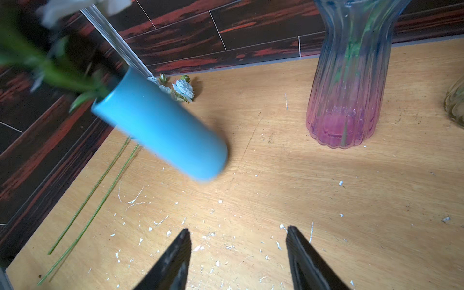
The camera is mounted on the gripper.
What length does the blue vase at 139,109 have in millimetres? 205
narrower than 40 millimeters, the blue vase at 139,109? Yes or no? No
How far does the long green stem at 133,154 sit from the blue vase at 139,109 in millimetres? 334
